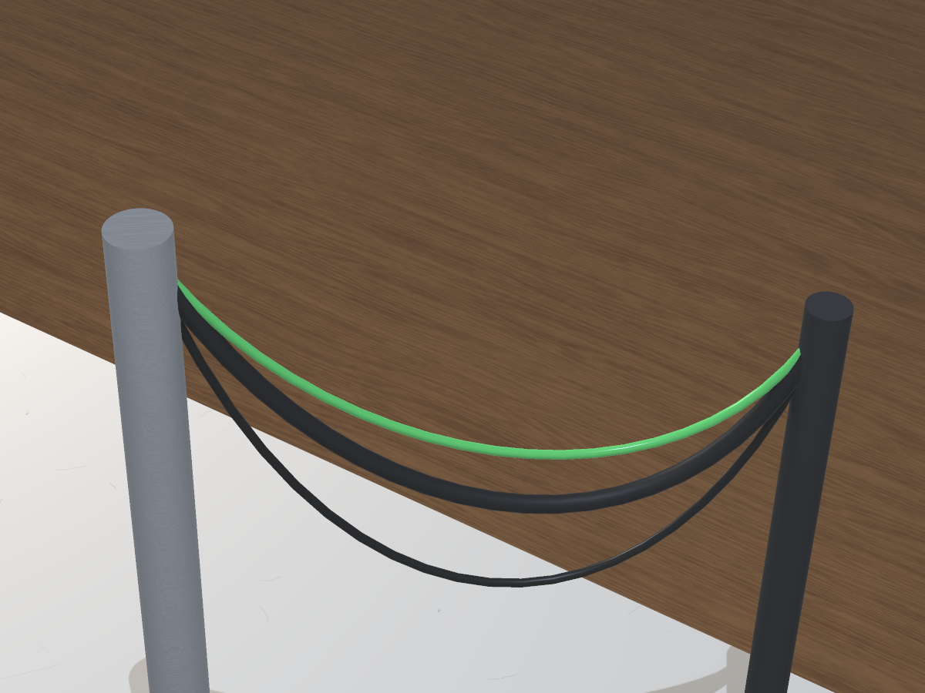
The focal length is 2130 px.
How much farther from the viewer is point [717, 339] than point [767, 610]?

171.9 cm

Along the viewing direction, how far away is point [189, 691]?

82.3 cm

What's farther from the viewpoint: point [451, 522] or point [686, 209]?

point [686, 209]

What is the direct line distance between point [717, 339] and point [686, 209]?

27.0 cm

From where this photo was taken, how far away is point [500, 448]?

77.9 cm

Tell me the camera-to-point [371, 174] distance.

282.3 cm

